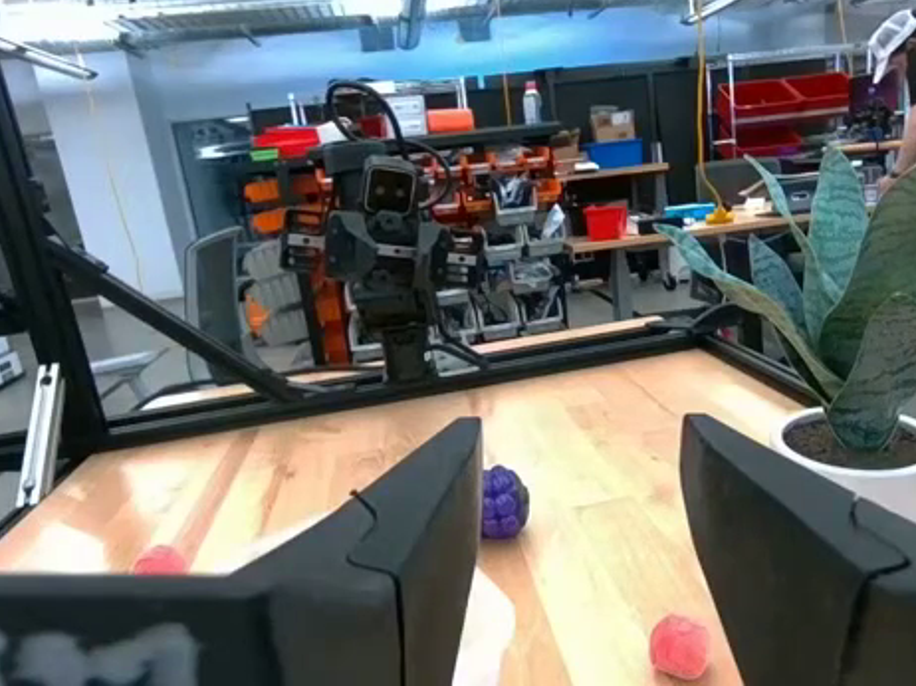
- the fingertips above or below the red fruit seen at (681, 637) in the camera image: above
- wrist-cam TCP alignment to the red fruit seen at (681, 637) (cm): right by 6.9, down by 19.4
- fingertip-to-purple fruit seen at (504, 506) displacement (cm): left by 2.1, down by 20.7, forward by 26.9
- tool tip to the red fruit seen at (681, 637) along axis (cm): 14.4
